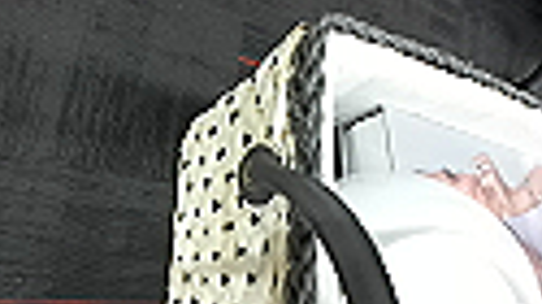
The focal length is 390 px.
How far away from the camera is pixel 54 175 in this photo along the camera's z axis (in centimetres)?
56.3

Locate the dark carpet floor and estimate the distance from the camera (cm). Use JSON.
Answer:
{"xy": [58, 128], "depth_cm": 57.4}

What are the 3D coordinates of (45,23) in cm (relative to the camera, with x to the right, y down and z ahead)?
(-32.3, -18.3, 58.1)

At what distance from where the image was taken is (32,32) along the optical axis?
57.2cm

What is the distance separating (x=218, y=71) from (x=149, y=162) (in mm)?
206

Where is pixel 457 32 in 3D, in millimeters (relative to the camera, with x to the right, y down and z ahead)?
(519, -331, 1084)

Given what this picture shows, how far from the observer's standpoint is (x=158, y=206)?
62.7 centimetres

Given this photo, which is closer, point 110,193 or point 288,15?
point 110,193

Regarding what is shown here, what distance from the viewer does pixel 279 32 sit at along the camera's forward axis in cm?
78.8

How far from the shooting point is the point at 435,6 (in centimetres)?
104.8

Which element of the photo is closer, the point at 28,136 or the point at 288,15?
the point at 28,136

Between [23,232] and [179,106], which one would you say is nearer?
[23,232]

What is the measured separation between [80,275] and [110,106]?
0.840ft

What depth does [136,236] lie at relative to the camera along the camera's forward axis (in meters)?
0.605

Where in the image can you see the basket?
(223, 249)

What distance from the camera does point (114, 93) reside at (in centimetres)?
61.8

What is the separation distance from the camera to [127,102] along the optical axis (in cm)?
62.6

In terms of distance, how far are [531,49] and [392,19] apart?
0.660 meters

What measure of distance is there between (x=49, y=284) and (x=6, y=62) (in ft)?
1.019
